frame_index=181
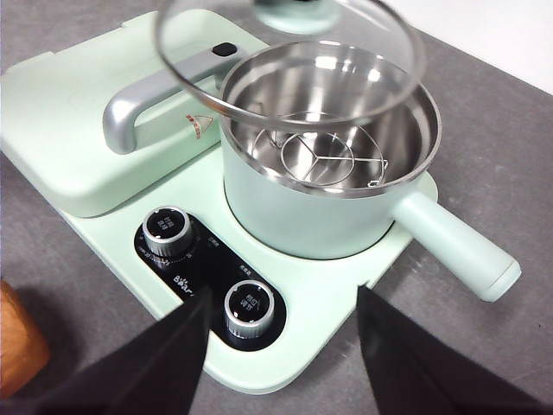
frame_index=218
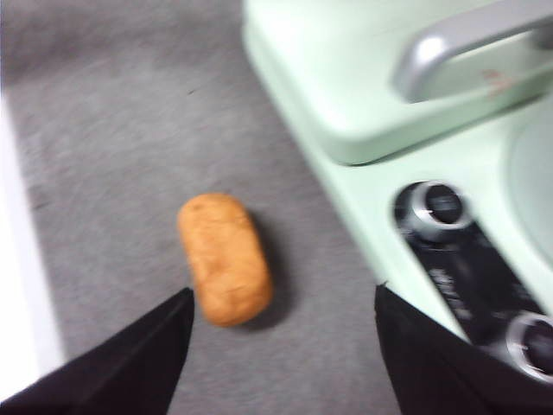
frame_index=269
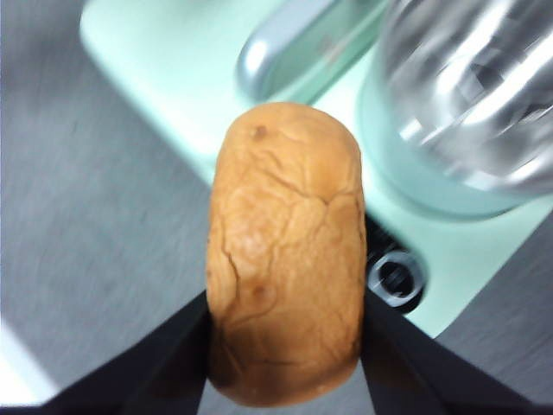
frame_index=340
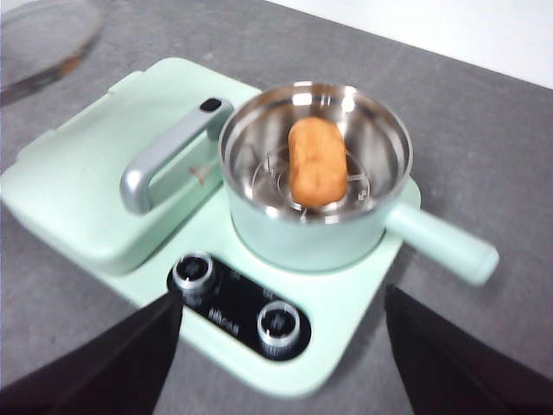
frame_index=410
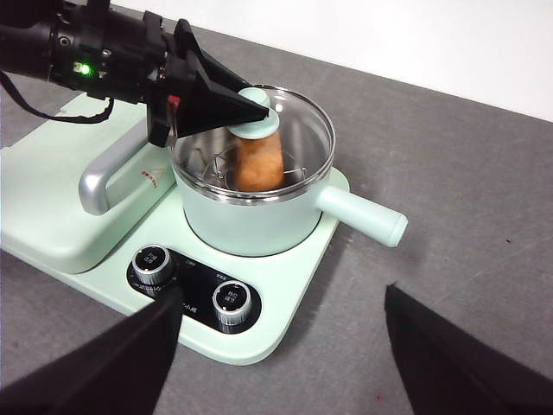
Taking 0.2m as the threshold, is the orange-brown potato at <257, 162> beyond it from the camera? yep
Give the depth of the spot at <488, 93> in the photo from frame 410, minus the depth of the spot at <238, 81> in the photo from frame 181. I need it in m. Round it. 0.38
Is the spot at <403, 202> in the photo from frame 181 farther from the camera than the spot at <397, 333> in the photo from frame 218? yep
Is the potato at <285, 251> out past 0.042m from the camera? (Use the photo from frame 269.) yep
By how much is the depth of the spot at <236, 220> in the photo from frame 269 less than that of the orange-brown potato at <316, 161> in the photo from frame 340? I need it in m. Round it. 0.20
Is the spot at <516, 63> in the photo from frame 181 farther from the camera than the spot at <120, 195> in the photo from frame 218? yep
